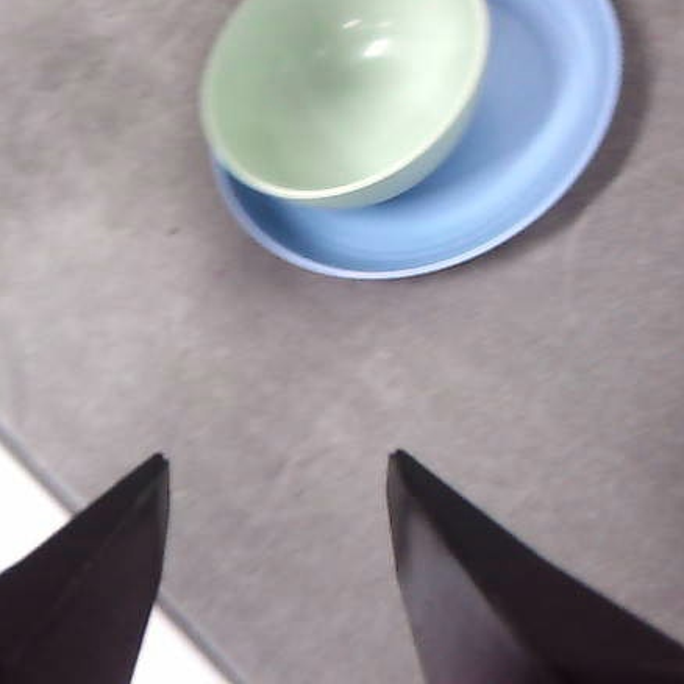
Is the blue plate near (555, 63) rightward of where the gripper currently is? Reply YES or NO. YES.
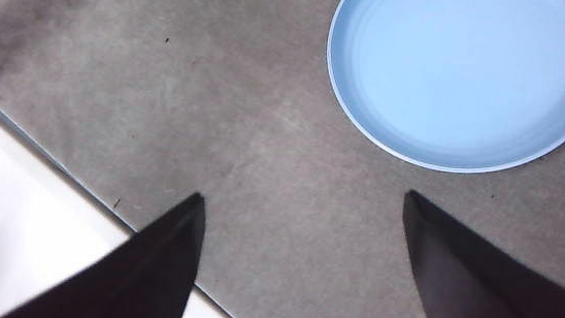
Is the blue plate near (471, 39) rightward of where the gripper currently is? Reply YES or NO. YES.
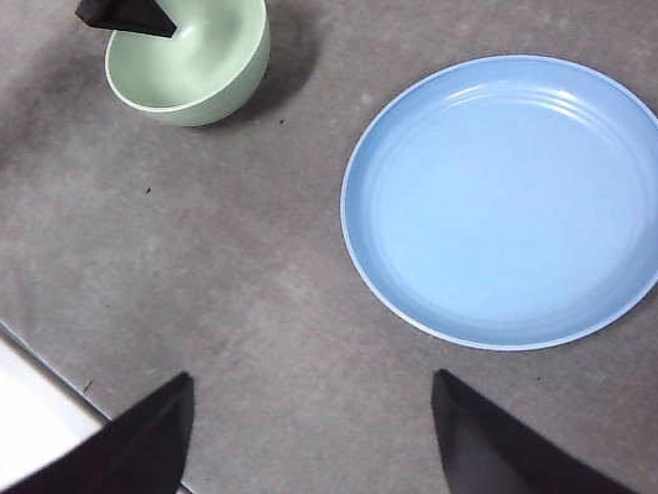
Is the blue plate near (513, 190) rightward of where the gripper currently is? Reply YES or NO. YES.
